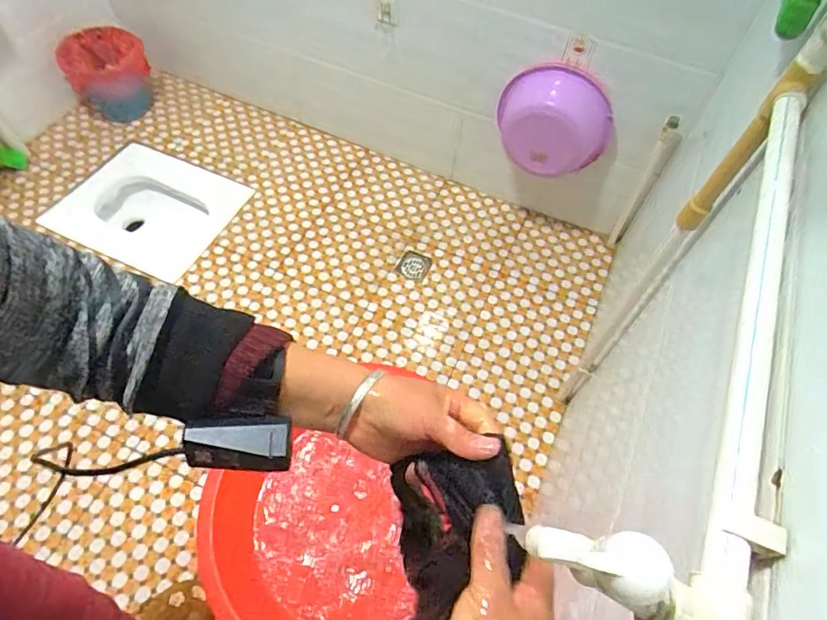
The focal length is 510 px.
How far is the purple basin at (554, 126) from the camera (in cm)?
133.8
